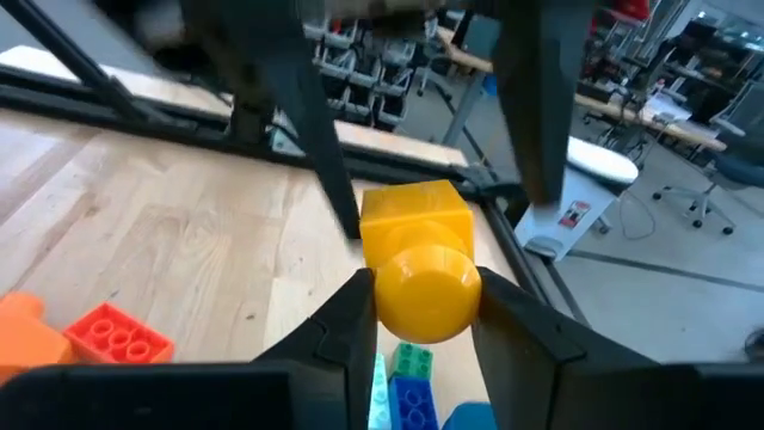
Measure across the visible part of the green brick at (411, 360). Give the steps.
True size ≈ 3.4 cm
Opposite edges: (393, 359), (431, 363)
Size in the image = √((431 - 393)² + (363 - 359)²) = 38 px
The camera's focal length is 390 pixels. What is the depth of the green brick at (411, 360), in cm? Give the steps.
Distance from the camera = focal length × true size / size in the image = 390 × 3.4 / 38 = 34.9 cm
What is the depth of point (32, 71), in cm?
49.8
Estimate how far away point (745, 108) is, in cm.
325.6
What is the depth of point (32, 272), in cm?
30.9
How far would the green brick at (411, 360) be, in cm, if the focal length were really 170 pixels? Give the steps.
Distance from the camera = focal length × true size / size in the image = 170 × 3.4 / 38 = 15.2 cm
